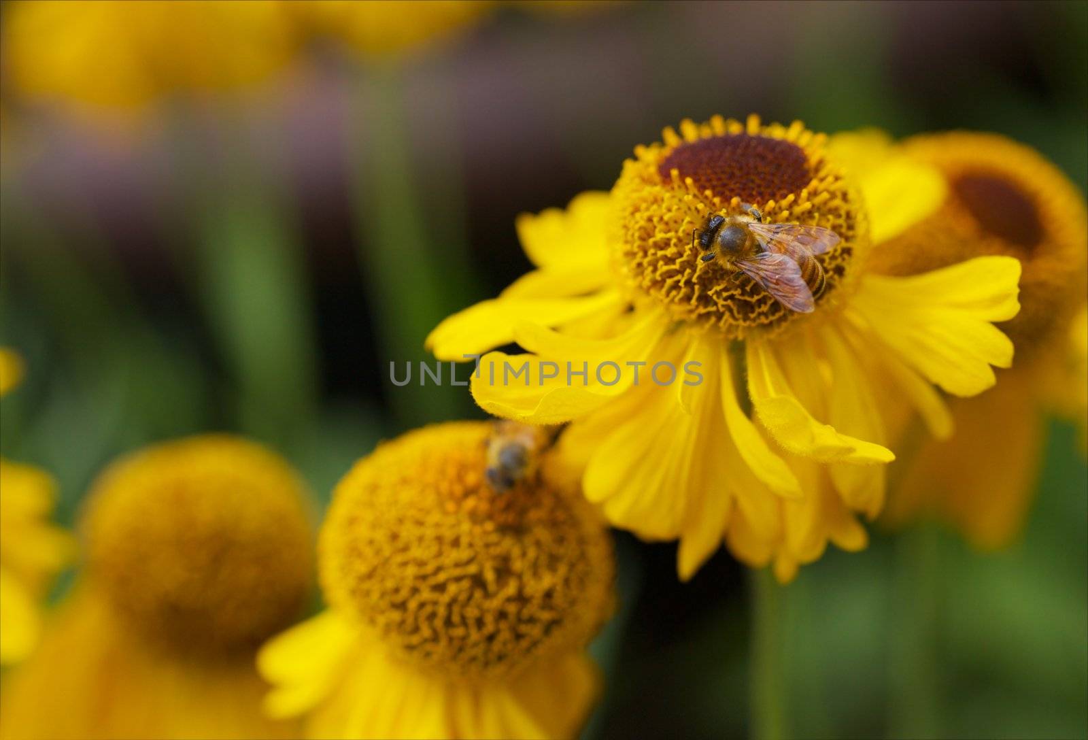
The vector from the yellow flower at (x=732, y=339) to the textured flower disc at (x=464, y=558) has a length of 2.5 cm.
The yellow flower at (x=732, y=339) measures 4.2 cm across.
The real-world width of the textured flower disc at (x=464, y=558) is close to 2.2 cm.
